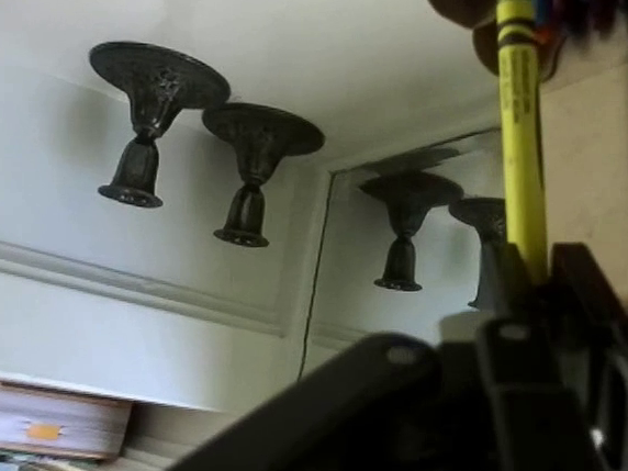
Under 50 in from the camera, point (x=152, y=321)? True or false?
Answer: True.
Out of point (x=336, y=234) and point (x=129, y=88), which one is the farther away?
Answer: Looks like point (x=336, y=234).
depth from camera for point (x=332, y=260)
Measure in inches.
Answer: 26.2 in.
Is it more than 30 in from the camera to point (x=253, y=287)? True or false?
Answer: False.
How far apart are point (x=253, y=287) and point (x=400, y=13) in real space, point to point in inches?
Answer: Approximately 11.1 in.
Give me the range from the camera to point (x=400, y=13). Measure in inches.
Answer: I'd estimate 16.5 in.
